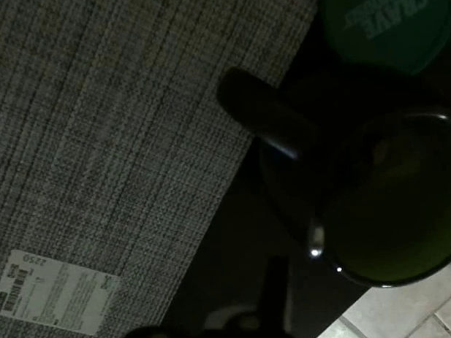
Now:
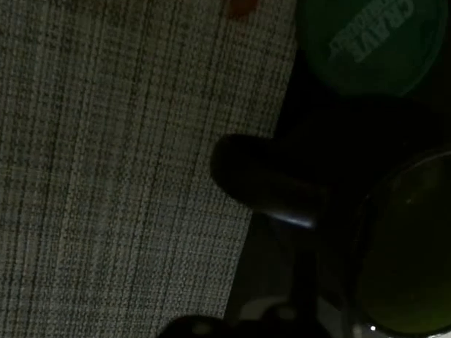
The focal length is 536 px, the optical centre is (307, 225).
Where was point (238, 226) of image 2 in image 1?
[228, 167]
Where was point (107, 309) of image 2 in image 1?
[90, 216]
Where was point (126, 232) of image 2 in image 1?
[124, 146]
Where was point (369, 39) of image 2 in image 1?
[382, 19]
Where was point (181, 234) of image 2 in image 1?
[174, 161]
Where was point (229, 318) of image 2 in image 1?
[202, 254]
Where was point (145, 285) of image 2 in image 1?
[130, 201]
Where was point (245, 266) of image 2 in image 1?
[226, 207]
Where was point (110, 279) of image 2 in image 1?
[99, 187]
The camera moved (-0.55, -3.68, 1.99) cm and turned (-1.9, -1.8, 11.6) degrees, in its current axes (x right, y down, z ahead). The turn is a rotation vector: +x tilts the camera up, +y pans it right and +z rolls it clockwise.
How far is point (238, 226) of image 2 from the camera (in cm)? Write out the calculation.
Same point in image 1: (228, 167)
Lens distortion: small
Without the rotation = (228, 167) rotated by (1.9, 1.8, -11.6) degrees = (233, 165)
Disparity in y = 165 - 226 = -61 px
Pixels from centre = 165 - 225 = -60 px
Depth = (focal length * move down - pixels from centre * move ahead) / disparity = (536 * (-3.68) - (-60) * 1.99) / (-61) = (-1972.48 - (-119.4)) / (-61) = -1853.08 / (-61) = 30.4 cm
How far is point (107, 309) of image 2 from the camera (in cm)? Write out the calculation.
Same point in image 1: (90, 216)
Lens distortion: small
Without the rotation = (90, 216) rotated by (1.9, 1.8, -11.6) degrees = (110, 240)
Disparity in y = 240 - 309 = -69 px
Pixels from centre = 240 - 225 = 15 px
Depth = (focal length * move down - pixels from centre * move ahead) / disparity = (536 * (-3.68) - 15 * 1.99) / (-69) = (-1972.48 - 29.85) / (-69) = -2002.33 / (-69) = 29.0 cm
